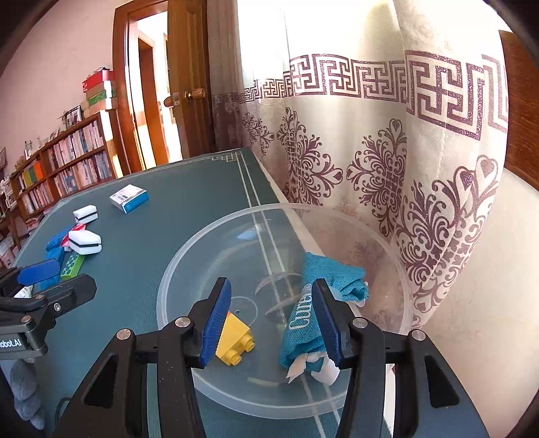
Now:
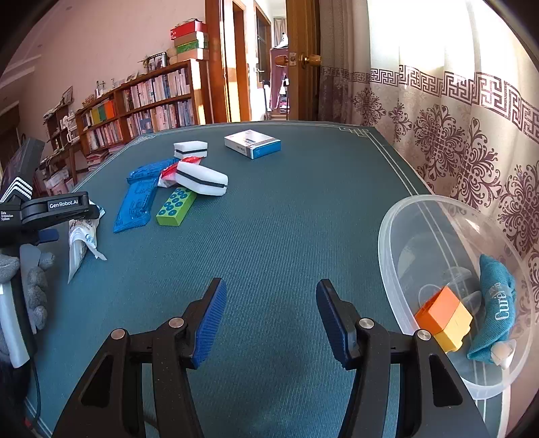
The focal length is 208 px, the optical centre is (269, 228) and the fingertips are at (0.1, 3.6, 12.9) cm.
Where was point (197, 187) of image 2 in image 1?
[79, 250]
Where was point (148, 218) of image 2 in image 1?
[58, 278]
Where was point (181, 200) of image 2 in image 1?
[74, 261]
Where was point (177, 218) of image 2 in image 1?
[72, 275]
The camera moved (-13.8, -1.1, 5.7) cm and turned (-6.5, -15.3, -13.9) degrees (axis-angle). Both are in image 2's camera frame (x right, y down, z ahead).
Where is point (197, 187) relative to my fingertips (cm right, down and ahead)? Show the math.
Match in image 1: (79, 250)
Lens distortion: too large to triangulate
Depth by eye ≈ 22.8 cm
Right of the camera ≈ -8.4 cm
Down from the camera ≈ -4.7 cm
From the fingertips = (right, down, depth) - fingertips = (-8.4, -4.7, 22.8) - (0.1, 3.6, 12.9) = (-8.5, -8.3, 9.9) cm
Would the fingertips close on that exact spot? no
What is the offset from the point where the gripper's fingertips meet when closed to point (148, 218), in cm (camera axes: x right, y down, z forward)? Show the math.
Match in image 1: (58, 278)
Lens distortion: too large to triangulate
Depth by eye ≈ 23.0 cm
Right of the camera ≈ -15.3 cm
Down from the camera ≈ -1.2 cm
From the fingertips = (right, down, depth) - fingertips = (-15.3, -1.2, 23.0) - (0.1, 3.6, 12.9) = (-15.4, -4.8, 10.1) cm
Would the fingertips close on that exact spot? no
